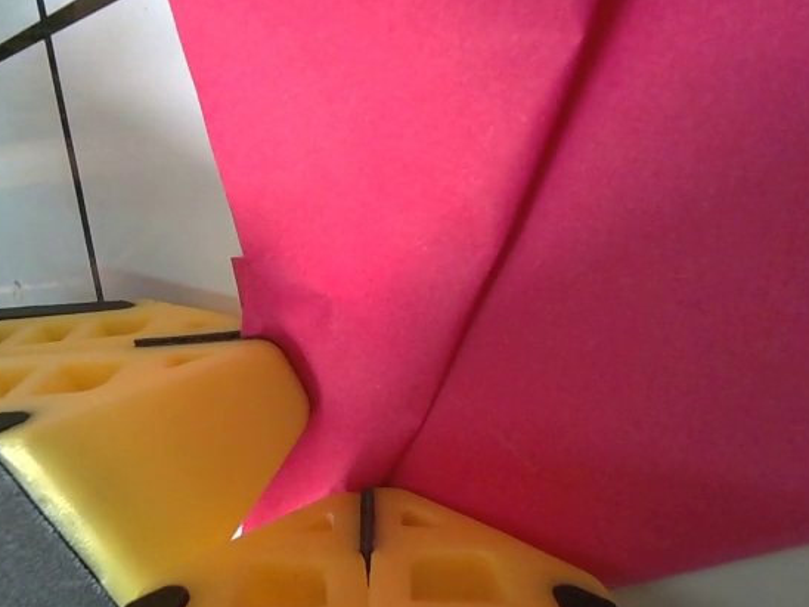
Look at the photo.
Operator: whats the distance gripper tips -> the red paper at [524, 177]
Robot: Approximately 6.0 centimetres.
